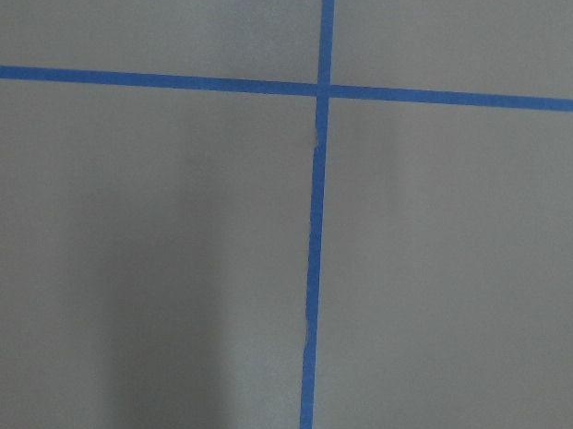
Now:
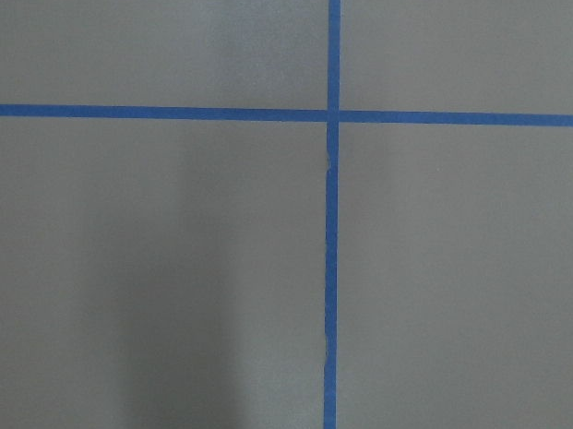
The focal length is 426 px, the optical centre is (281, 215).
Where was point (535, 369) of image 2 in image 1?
[520, 361]
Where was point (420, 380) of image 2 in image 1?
[401, 368]
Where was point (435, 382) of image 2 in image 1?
[416, 371]
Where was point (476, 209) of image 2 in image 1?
[468, 195]
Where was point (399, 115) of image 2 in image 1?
[393, 93]
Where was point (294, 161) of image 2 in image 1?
[281, 137]
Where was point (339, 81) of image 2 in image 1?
[331, 54]
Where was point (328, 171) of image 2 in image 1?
[315, 148]
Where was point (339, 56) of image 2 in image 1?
[332, 27]
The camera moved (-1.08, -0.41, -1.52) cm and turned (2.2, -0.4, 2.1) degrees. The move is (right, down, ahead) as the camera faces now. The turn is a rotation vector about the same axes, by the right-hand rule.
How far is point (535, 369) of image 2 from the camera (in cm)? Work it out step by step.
Match in image 1: (520, 361)
Lens distortion: small
Corrected for the turn = (520, 361) rotated by (-2.2, 0.4, -2.1) degrees = (533, 371)
Parallax in x = 533 - 535 = -2 px, too small to triangulate
Estimated depth ~ 35.3 cm
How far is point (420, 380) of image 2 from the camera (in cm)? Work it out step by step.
Match in image 1: (401, 368)
Lens distortion: small
Corrected for the turn = (401, 368) rotated by (-2.2, 0.4, -2.1) degrees = (412, 382)
Parallax in x = 412 - 420 = -8 px, too small to triangulate
Estimated depth ~ 35.0 cm
